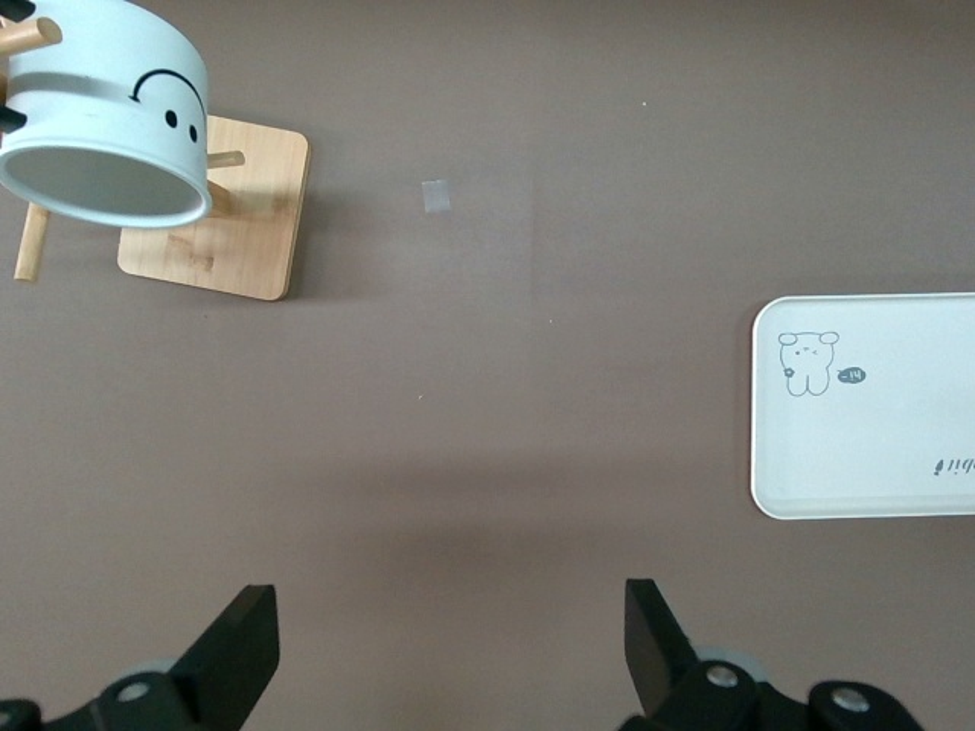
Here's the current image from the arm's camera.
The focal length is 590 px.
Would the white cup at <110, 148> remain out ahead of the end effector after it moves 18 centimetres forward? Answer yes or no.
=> No.
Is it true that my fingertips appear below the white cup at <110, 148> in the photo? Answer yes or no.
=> Yes.
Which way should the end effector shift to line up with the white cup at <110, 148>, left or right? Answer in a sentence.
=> Horizontally, the white cup at <110, 148> is offset from the gripper to the left.
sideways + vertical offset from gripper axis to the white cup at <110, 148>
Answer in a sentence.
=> The in-plane displacement from the gripper axis to the white cup at <110, 148> amounts to 16.9 centimetres to the left and 15.7 centimetres up.
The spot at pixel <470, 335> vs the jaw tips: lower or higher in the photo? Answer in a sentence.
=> In the photo, the spot at pixel <470, 335> appears higher than the jaw tips.
